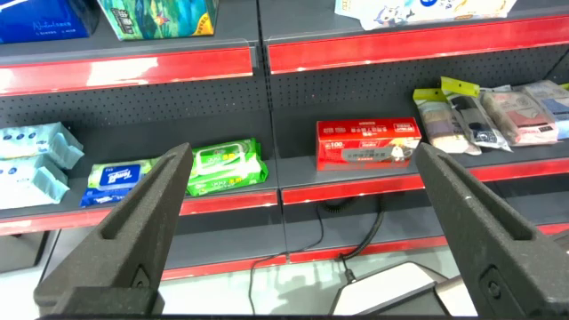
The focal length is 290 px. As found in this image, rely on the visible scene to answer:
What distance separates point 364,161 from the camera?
2.097 feet

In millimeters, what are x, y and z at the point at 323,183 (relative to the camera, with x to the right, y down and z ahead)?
(84, 48, 634)

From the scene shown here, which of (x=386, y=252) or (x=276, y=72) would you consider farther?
(x=386, y=252)

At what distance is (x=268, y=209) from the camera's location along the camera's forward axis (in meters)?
0.945

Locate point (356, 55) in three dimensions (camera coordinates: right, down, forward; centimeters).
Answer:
(9.3, -13.9, 37.6)

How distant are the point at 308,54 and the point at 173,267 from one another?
0.758 m

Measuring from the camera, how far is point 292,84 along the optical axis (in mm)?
742

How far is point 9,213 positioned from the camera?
632 mm

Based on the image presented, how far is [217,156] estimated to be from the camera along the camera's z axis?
61.9 centimetres

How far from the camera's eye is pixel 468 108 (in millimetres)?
694

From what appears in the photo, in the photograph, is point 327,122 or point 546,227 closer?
point 327,122

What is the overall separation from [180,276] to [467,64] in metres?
1.014

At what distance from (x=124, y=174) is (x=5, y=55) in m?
0.312

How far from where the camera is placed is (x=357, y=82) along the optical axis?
29.80 inches

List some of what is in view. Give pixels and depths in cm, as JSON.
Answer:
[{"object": "red box", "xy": [368, 141], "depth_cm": 59.3}, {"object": "green pack", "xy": [226, 164], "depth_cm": 60.7}]

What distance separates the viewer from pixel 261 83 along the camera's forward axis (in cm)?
73.3

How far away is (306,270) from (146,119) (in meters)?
0.657
